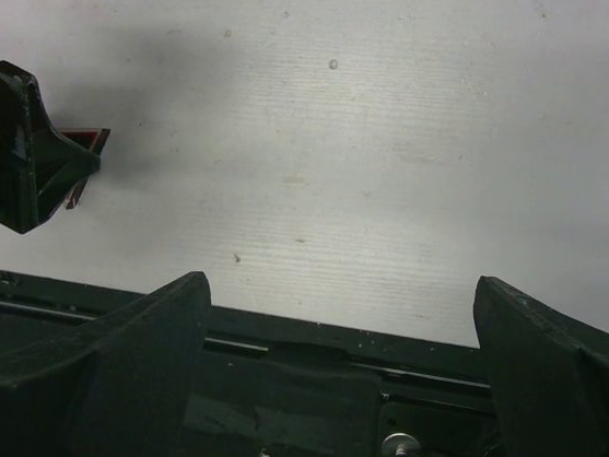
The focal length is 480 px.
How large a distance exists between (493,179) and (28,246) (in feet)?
1.20

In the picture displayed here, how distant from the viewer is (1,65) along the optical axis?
255mm

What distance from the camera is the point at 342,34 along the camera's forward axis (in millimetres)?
304

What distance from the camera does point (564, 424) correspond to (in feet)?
0.27

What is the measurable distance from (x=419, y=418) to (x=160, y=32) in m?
0.32

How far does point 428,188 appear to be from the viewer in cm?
30.0

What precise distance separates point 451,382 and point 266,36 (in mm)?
266

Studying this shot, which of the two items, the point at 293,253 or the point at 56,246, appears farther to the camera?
the point at 56,246

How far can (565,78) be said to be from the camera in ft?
0.87

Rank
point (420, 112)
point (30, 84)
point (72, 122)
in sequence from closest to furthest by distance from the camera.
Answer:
point (30, 84) < point (420, 112) < point (72, 122)

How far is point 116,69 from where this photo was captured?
1.179 ft

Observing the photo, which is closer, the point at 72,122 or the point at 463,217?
the point at 463,217

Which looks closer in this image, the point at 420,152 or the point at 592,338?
the point at 592,338

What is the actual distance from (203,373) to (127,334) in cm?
29.3

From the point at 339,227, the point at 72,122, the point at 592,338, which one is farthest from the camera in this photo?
the point at 72,122

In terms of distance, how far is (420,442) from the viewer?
1.045ft

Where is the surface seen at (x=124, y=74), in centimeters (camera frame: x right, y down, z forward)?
(-13.1, -11.2, 35.8)

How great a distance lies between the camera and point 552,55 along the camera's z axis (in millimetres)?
266

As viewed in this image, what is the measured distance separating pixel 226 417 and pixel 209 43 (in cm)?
27.5

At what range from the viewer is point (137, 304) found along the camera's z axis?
115 millimetres

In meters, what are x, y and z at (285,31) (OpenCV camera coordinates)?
(-0.012, -0.131, 0.315)

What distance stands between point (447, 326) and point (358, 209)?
9.8cm

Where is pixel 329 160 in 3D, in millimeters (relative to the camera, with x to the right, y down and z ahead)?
(18, -46, 318)
